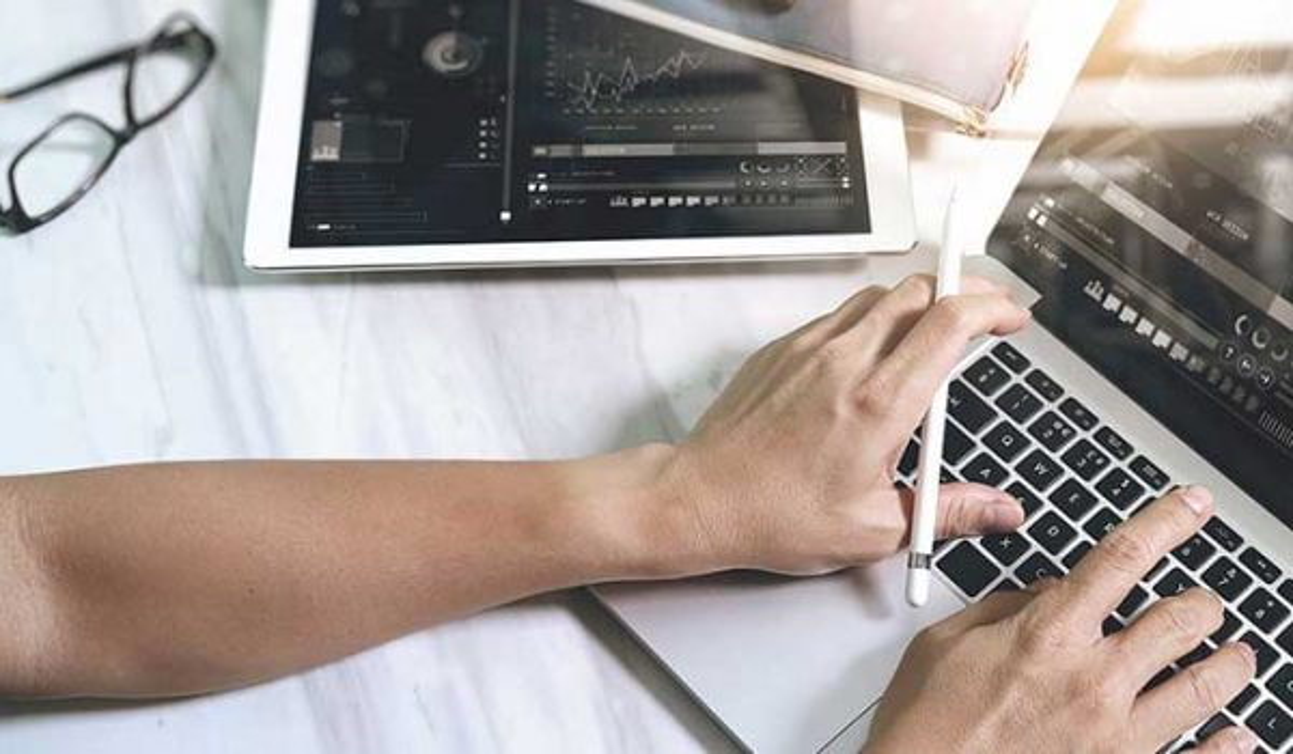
point (546, 78) distance from viewpoint: 1.036 m.
point (1080, 367) distance from viewpoint: 0.964 m.
the eyeglass lens near (61, 164) distance from viewpoint: 1.043 m.
the white stylus pen near (934, 431) distance from viewpoint: 0.910 m.
point (460, 205) distance from viewpoint: 1.004 m.
point (1188, 302) distance from viewpoint: 0.931 m.
Euclidean distance the white stylus pen near (934, 431) to the eyeglass lens near (61, 164): 0.422 m.
